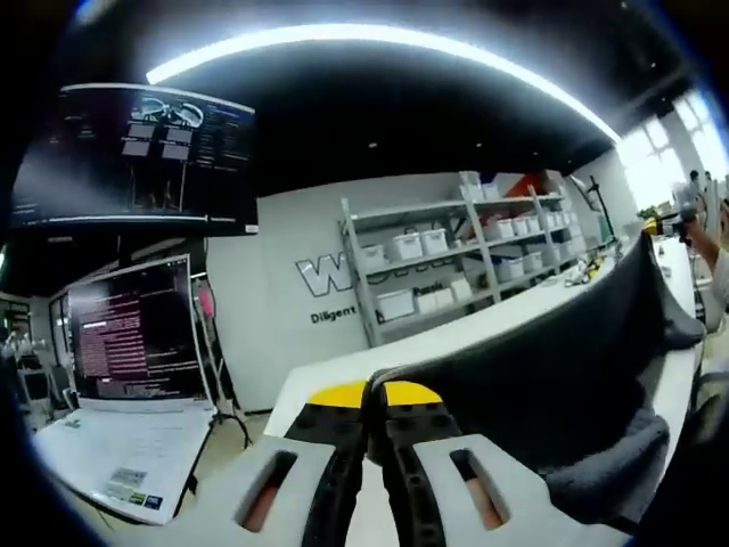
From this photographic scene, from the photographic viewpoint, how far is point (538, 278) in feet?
11.14

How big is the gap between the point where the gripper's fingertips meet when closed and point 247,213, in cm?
42.1

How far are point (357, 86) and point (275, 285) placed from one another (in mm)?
2297

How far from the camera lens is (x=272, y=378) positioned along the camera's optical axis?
7.599ft

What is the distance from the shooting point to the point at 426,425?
65 millimetres

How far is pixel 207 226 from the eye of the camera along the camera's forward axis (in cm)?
36.3

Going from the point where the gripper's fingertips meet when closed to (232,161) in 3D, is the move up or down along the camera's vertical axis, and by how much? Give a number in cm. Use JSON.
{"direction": "up", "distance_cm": 28.4}

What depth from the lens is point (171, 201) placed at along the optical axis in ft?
0.99

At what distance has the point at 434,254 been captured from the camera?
2.43 meters

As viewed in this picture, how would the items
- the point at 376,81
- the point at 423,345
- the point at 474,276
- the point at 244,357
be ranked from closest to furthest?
the point at 423,345, the point at 376,81, the point at 244,357, the point at 474,276

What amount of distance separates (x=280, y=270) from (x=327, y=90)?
2.02 m

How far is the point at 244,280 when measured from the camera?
242.6cm

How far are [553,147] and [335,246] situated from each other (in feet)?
14.27

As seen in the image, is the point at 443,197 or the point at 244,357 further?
the point at 443,197

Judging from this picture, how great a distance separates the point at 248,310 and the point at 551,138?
524.8 centimetres

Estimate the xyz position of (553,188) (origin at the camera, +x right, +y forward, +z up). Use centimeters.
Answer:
(384.4, 372.7, 173.8)

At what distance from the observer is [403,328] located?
9.292 feet

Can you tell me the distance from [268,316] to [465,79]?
328.6 cm

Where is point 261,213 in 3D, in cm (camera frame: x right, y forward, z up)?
(-135.3, 277.2, 73.4)

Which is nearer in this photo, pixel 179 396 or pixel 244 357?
pixel 179 396

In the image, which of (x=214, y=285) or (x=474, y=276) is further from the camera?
(x=474, y=276)

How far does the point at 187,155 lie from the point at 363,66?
6.483 ft

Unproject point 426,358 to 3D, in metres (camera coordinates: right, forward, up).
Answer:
(0.190, 0.744, -0.284)

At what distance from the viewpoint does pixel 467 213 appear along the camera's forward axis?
3.18 metres

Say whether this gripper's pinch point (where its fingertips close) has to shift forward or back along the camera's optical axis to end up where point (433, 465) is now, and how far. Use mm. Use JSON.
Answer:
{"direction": "back", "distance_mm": 78}

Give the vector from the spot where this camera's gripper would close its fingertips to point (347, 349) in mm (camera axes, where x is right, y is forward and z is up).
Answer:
(-240, 2581, -848)

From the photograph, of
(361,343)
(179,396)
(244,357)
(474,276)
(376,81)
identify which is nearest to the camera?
(179,396)
